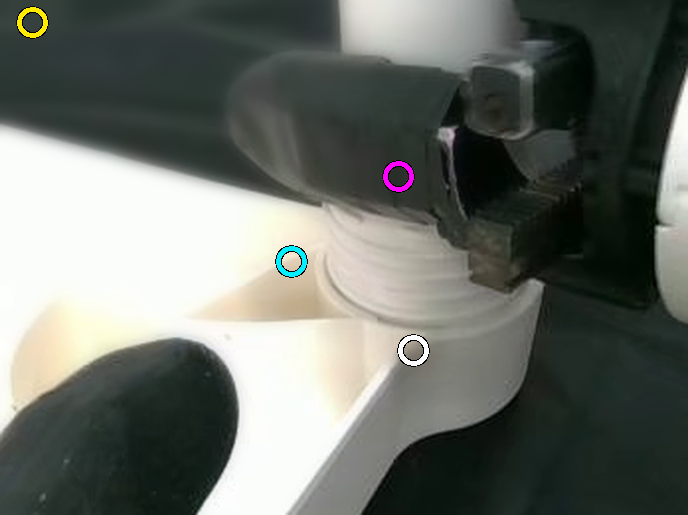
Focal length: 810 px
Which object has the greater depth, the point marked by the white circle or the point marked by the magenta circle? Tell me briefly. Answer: Probably the point marked by the white circle.
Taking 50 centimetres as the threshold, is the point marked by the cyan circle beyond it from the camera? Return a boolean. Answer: false
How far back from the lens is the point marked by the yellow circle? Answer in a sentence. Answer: The point marked by the yellow circle sits about 46.7 centimetres away.
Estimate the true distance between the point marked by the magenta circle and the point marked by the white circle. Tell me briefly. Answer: 7.2 centimetres
